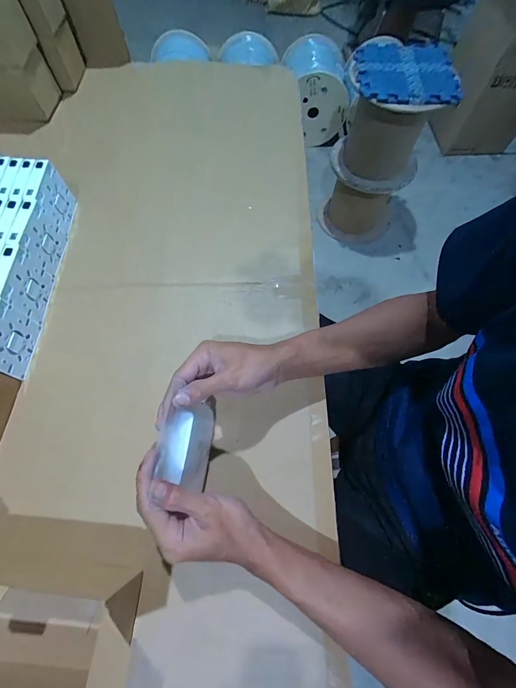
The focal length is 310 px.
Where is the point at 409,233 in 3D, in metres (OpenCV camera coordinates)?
(0.782, -0.569, 1.585)

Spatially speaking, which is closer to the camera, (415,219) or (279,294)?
(279,294)

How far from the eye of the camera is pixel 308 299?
500 mm

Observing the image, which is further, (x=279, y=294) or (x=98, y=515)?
(x=279, y=294)

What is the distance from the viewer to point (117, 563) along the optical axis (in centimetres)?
35.6

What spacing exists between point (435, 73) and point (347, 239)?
66.0 centimetres

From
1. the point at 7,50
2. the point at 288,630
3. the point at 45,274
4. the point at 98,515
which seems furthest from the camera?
the point at 7,50

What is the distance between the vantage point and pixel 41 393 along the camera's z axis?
0.433m

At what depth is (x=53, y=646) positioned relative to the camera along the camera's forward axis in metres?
0.336

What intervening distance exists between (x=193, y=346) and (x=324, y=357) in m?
0.201

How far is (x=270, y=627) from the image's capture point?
0.338 metres

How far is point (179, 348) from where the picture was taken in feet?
1.522

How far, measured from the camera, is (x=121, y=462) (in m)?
0.411

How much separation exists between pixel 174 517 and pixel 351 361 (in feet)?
0.859

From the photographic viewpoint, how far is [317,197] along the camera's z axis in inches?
65.09

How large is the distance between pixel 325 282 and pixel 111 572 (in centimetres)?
129.9

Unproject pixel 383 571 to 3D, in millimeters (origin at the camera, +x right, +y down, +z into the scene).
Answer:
(166, 302, 408)

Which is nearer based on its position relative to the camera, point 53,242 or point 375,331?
point 375,331

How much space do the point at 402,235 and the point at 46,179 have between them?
5.113 feet

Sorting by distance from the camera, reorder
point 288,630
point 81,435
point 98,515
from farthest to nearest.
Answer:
point 81,435 → point 98,515 → point 288,630

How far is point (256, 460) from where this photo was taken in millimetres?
405

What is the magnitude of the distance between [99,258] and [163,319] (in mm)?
160

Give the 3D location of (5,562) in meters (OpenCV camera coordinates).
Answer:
(-0.288, 0.249, 0.350)
